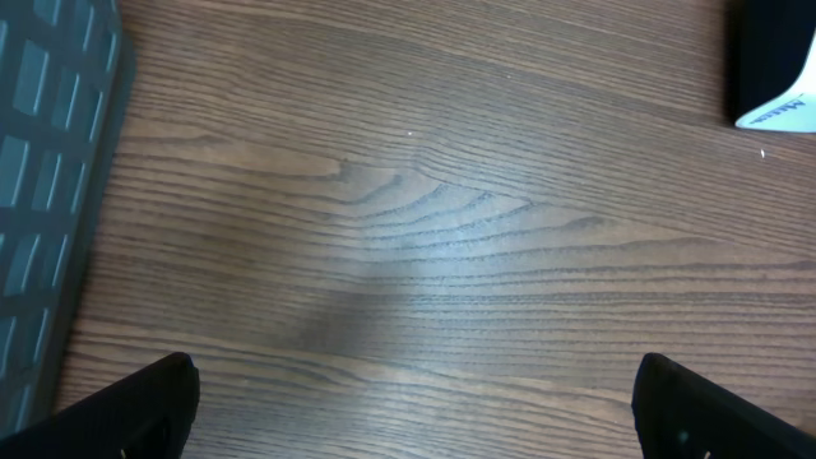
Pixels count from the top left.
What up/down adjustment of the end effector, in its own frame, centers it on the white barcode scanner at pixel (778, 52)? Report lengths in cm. Up by 5.8 centimeters.
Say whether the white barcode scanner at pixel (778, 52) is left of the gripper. nope
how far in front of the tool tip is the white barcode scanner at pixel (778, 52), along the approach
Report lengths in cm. About 22.5 centimeters.
